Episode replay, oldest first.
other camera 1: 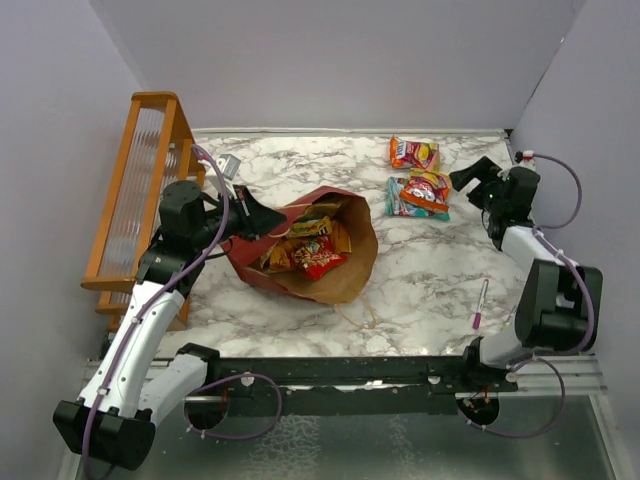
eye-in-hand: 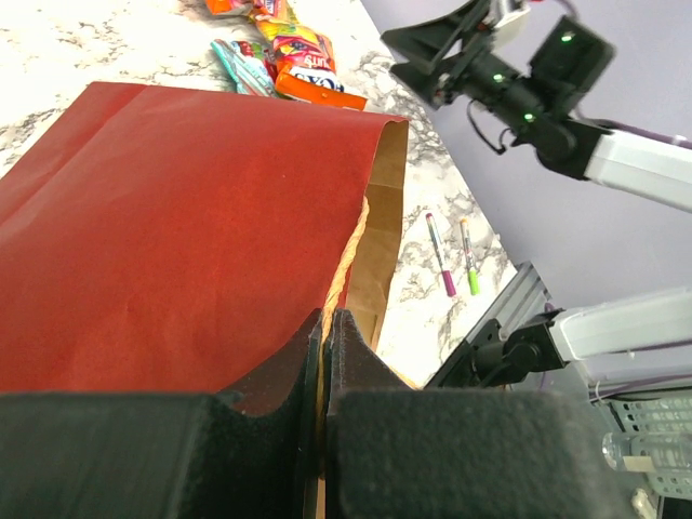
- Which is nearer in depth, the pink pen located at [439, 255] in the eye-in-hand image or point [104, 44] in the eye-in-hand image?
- Point [104, 44] in the eye-in-hand image.
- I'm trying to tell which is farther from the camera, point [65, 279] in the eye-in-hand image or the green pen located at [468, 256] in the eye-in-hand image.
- The green pen located at [468, 256] in the eye-in-hand image.
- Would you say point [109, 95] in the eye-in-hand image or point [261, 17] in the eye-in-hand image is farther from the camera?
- Point [261, 17] in the eye-in-hand image.
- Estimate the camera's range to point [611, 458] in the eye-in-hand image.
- 81.2 cm.
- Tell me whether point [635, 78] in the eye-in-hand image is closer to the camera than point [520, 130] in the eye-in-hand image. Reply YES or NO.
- NO.
